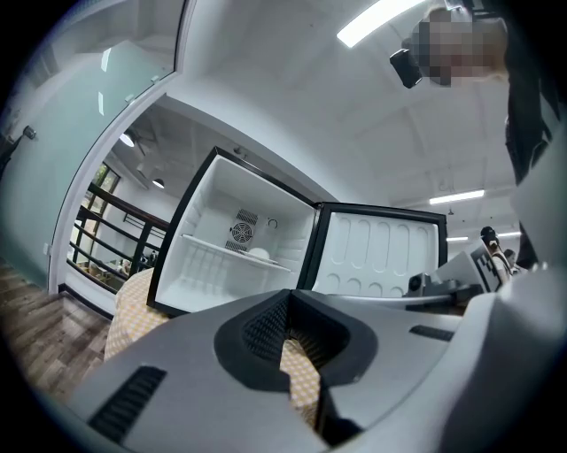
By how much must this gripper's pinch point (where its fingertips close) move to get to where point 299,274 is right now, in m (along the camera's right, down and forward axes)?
(0.036, 0.104, 0.305)

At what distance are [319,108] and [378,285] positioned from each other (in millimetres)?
2150

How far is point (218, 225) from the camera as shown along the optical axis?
1.645ft

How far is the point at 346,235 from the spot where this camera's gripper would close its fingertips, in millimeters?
333

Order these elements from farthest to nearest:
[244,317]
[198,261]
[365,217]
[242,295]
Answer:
[242,295]
[198,261]
[365,217]
[244,317]

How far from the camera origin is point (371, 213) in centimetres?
37.2

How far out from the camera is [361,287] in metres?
0.318

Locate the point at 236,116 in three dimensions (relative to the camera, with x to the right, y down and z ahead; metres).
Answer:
(-0.556, -1.265, 1.237)

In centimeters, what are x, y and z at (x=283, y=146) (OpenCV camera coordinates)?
(-1.8, -100.8, 154.7)

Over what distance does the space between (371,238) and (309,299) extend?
0.354 metres

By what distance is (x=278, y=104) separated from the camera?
1.378 meters

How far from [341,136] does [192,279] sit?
2.449 meters

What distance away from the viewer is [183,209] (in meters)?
0.278

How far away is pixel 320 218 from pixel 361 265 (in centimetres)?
19.6

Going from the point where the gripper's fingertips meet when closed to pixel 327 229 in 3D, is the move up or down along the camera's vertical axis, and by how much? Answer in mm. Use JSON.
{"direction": "up", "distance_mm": 42}

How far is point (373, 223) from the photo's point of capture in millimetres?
363

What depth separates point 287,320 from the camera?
0.098 m

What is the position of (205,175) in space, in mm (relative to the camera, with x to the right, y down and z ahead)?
(-212, -133, 310)

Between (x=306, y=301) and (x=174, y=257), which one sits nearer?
(x=306, y=301)

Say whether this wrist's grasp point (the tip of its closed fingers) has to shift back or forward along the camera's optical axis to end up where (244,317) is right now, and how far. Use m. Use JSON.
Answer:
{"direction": "back", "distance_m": 0.046}

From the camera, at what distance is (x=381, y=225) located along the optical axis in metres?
0.351

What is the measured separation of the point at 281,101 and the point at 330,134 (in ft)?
2.840

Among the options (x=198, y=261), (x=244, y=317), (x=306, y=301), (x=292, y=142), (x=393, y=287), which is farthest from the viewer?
(x=292, y=142)

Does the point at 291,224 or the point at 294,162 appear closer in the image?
the point at 291,224

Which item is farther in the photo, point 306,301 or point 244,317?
point 306,301

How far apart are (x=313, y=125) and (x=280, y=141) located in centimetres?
59.4

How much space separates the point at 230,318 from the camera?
6.2 cm
